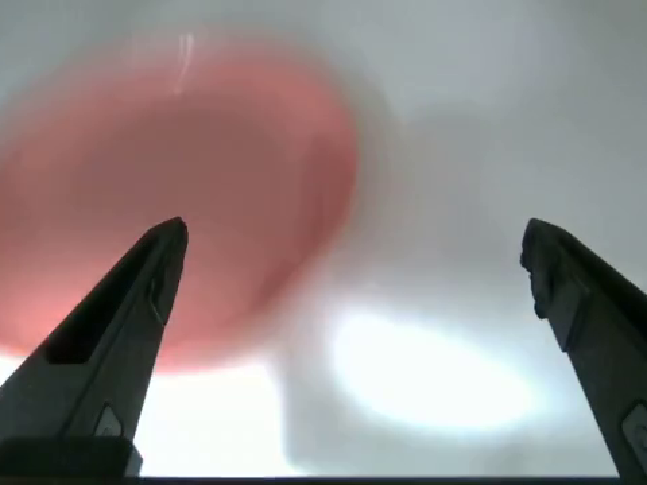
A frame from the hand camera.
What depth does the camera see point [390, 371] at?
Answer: 5.1 inches
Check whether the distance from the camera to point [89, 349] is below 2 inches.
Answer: no
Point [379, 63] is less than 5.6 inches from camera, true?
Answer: no
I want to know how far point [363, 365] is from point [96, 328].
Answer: 2.9 inches
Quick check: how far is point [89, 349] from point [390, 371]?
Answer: 3.2 inches
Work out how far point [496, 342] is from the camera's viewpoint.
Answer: 5.0 inches
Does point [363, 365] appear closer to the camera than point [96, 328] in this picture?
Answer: no
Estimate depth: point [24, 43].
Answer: 9.3 inches
